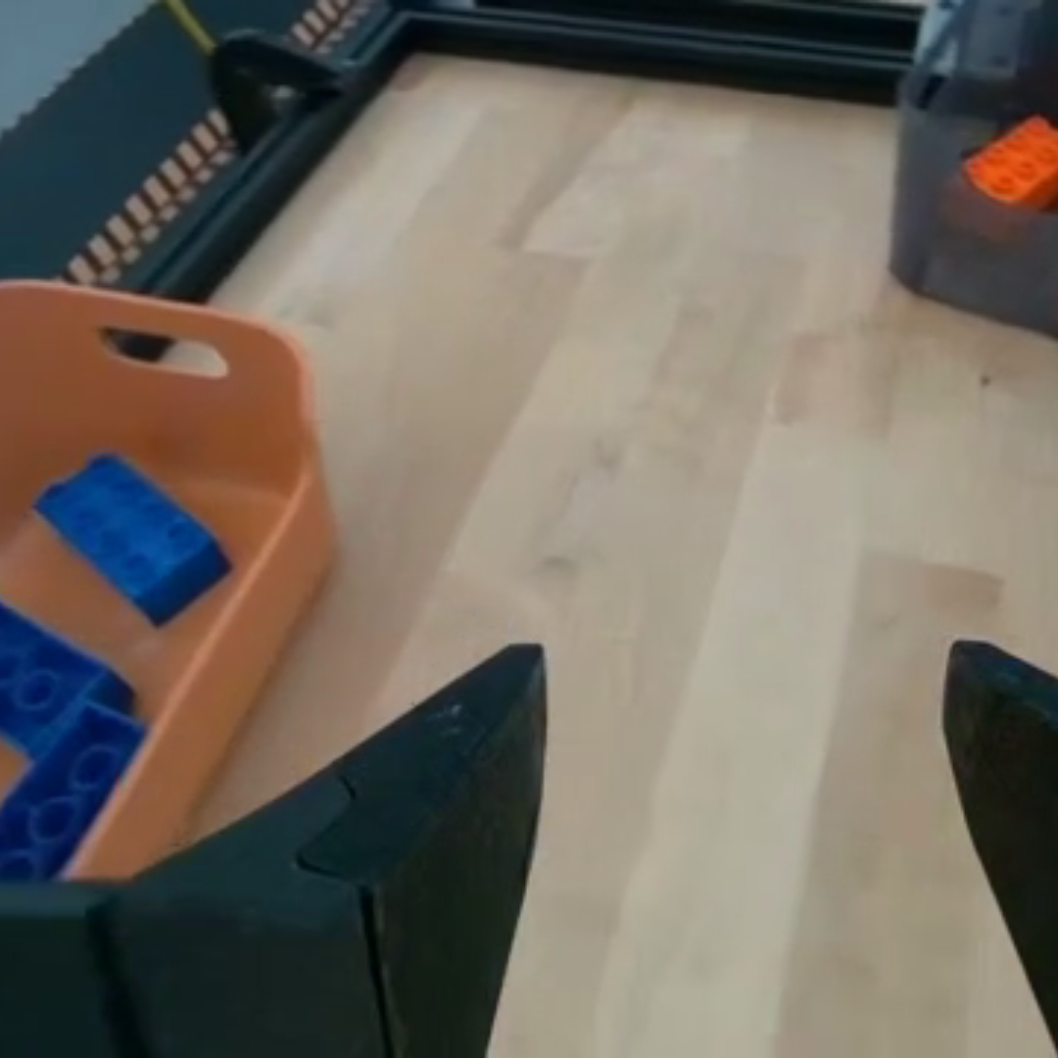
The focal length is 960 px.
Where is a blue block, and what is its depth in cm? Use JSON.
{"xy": [110, 512], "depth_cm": 32.2}
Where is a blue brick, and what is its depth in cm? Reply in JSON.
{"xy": [24, 841], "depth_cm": 25.8}
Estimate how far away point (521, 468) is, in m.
0.36
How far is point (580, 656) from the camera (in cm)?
31.0
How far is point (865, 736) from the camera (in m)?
0.29
